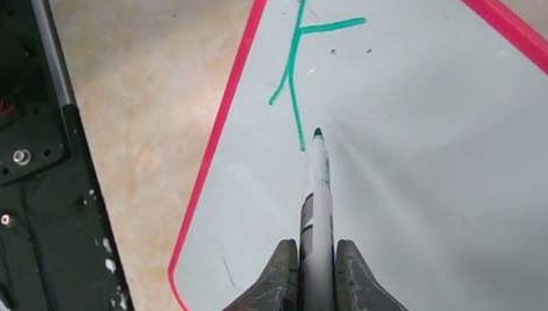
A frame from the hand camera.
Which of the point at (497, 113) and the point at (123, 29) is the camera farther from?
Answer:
The point at (123, 29).
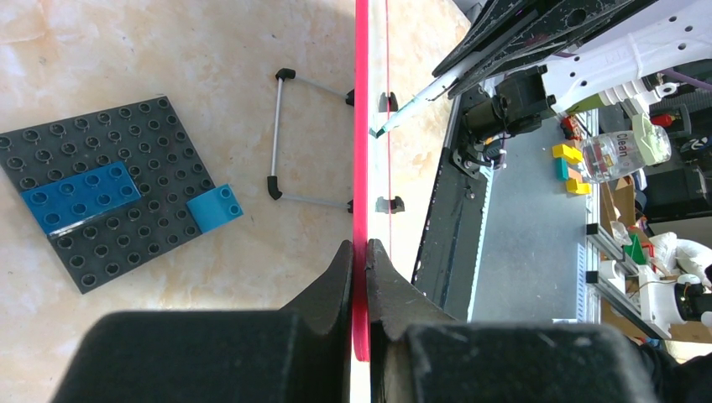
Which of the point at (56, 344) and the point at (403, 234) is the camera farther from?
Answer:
The point at (403, 234).
